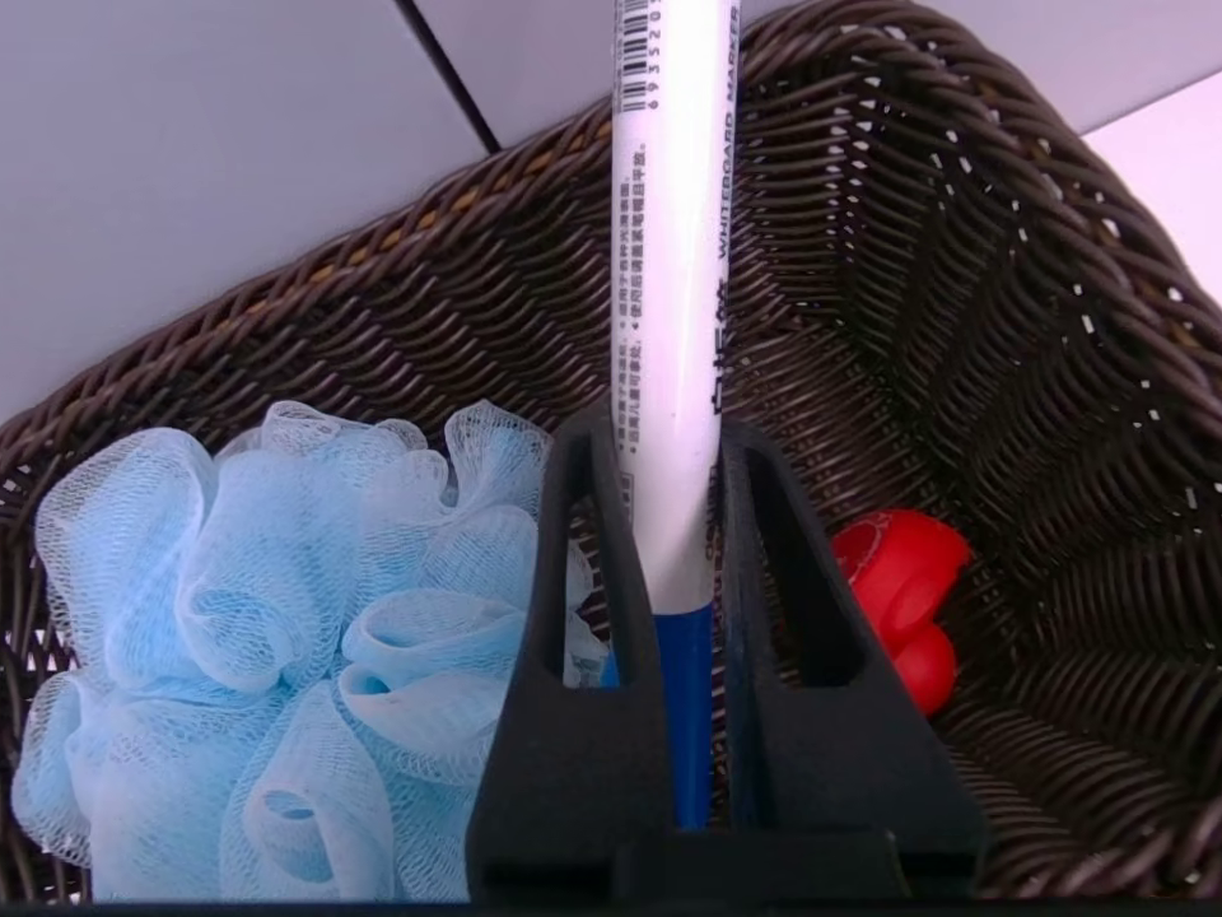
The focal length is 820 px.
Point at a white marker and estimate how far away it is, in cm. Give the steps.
Pixel: (671, 255)
Endpoints: (612, 410), (720, 414)
Size in the image = sqrt((720 - 612)^2 + (414 - 410)^2) = 108 px
Real size ≈ 1.4 cm
Depth = focal length * real size / size in the image = 820 * 1.4 / 108 = 10.6 cm
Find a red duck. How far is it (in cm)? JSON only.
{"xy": [904, 585], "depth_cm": 19.1}
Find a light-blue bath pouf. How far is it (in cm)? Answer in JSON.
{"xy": [270, 613], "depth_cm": 16.4}
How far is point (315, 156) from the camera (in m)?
0.19
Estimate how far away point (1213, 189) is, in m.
0.26
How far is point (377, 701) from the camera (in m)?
0.15
